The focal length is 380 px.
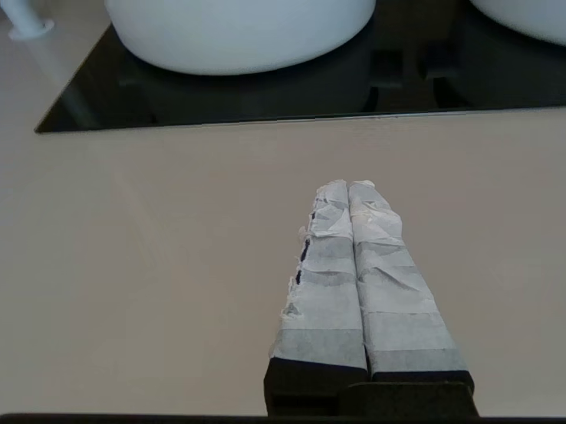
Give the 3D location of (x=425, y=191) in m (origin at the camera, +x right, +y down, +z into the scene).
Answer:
(0.113, -0.016, 0.294)

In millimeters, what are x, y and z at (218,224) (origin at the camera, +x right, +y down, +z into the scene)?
(-49, 9, 300)

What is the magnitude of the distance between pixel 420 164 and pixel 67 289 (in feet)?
0.93

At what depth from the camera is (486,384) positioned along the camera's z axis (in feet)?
0.66

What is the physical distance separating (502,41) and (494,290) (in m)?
0.32

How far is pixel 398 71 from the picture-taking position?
39.9cm

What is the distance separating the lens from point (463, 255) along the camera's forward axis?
9.96 inches

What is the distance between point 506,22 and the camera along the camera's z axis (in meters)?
0.41

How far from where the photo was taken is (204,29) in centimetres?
38.0

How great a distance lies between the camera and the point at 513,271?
9.46 inches

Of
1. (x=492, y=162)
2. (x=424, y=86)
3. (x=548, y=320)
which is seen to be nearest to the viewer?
(x=548, y=320)

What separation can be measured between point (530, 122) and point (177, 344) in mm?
344

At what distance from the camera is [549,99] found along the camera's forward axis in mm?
342

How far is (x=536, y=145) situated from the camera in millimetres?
310

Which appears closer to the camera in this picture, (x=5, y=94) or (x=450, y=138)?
(x=450, y=138)

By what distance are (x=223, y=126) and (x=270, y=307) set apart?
7.83 inches

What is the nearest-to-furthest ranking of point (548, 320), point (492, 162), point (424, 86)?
1. point (548, 320)
2. point (492, 162)
3. point (424, 86)

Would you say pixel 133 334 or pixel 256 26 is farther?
pixel 256 26

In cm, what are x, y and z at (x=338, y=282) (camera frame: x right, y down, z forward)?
(1.4, 1.7, 9.2)

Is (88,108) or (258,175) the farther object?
(88,108)

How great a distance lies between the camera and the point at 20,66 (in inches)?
19.84

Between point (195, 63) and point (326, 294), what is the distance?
38.1 centimetres

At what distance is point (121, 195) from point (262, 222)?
12.8 centimetres
